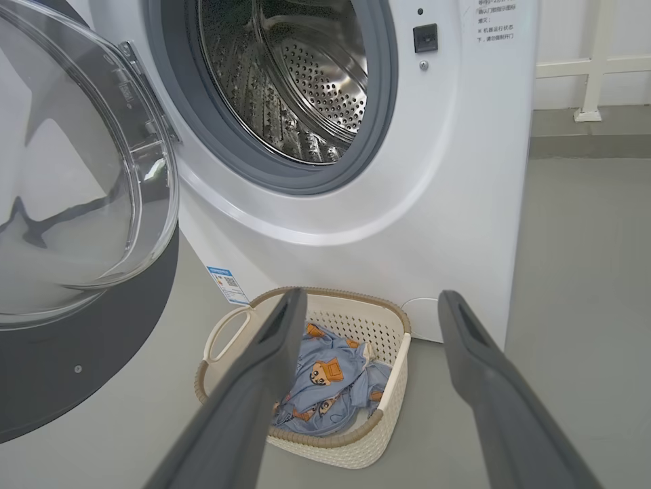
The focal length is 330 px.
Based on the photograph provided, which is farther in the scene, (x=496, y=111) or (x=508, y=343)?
(x=508, y=343)

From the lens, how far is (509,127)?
0.914ft

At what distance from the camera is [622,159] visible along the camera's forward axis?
0.808 m

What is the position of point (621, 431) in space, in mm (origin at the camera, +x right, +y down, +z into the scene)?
(365, 233, 367)

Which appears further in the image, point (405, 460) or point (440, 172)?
point (405, 460)

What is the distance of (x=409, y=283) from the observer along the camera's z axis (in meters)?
0.463

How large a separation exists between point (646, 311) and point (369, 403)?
1.524ft

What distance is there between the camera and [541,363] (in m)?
0.463

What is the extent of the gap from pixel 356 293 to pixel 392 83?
304 mm

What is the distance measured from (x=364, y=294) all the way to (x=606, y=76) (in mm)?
1011

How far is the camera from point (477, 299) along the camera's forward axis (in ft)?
1.384

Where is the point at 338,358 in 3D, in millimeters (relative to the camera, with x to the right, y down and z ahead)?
(20, 170, 502)

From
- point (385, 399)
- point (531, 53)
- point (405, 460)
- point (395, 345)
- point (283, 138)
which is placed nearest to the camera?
point (531, 53)

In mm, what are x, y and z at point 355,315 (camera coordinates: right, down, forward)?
(48, 112, 525)

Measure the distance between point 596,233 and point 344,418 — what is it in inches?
24.30

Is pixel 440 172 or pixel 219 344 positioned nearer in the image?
pixel 440 172

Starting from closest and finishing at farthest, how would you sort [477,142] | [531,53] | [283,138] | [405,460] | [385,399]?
[531,53], [477,142], [385,399], [405,460], [283,138]

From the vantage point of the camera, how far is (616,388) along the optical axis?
404 mm

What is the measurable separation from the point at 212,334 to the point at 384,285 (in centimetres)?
25.8

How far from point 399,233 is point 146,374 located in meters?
0.580

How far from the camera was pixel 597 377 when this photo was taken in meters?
0.423

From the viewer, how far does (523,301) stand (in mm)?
553

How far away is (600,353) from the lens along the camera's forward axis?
44.6 centimetres
